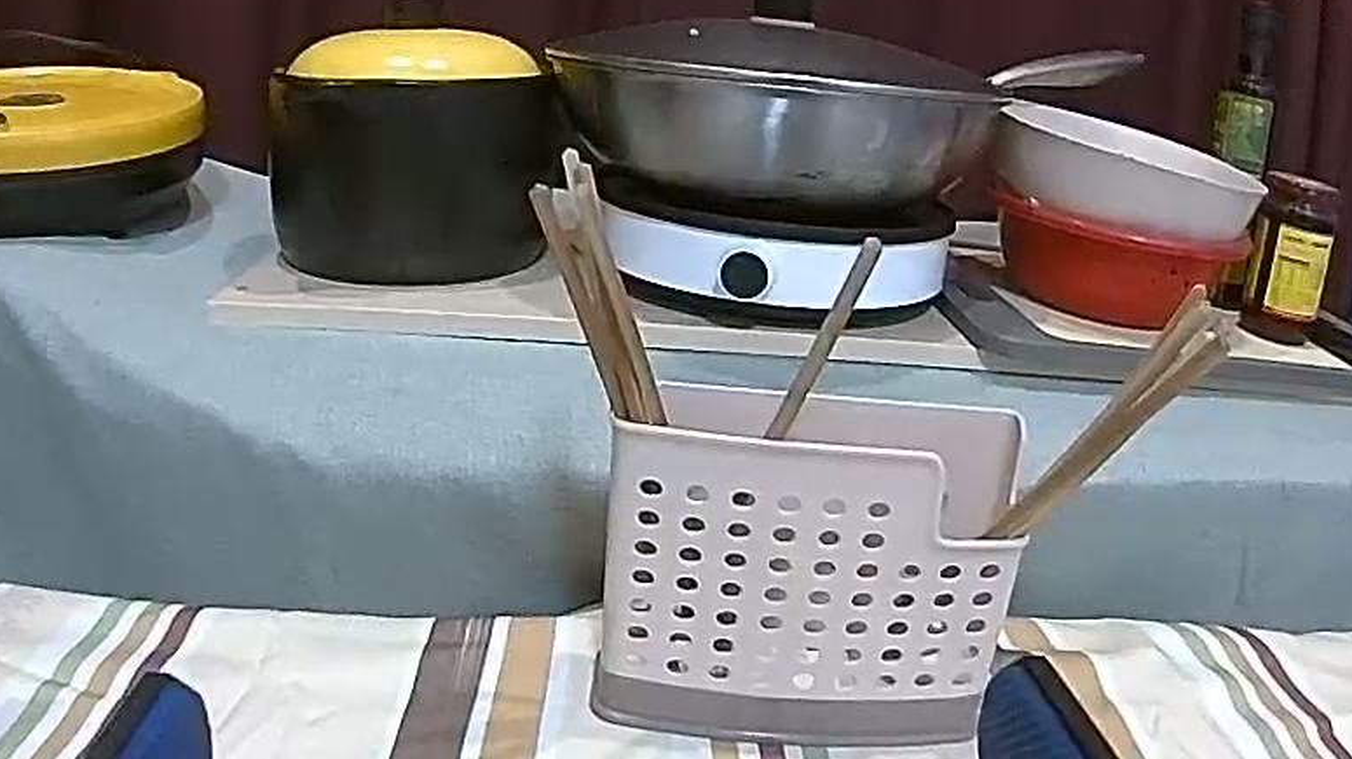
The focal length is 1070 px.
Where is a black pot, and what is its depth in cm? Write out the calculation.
Location: (414, 159)
Opposite edges: (271, 141), (557, 141)
Span in the image = 557 - 271 = 286 px
Actual span: about 20.5 cm
Distance = focal length * actual span / span in the image = 1070 * 20.5 / 286 = 76.7 cm
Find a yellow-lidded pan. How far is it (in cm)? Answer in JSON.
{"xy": [34, 150], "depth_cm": 66.3}
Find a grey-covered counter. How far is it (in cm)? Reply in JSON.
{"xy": [266, 377], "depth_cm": 63.3}
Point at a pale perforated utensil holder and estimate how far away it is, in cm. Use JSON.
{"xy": [810, 587], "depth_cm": 44.2}
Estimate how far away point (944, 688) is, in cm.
46.0
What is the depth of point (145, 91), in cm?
81.8
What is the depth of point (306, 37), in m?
1.075
